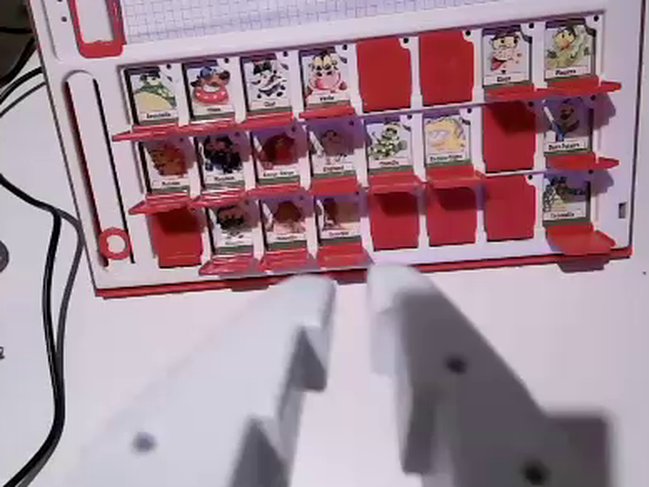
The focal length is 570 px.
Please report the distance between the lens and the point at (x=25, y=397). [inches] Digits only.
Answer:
12.8
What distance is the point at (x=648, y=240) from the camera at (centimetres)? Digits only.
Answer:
33.8
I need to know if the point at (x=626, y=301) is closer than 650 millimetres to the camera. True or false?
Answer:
true
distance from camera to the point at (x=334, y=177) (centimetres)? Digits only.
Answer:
32.1
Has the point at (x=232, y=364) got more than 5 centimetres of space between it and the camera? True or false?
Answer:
true
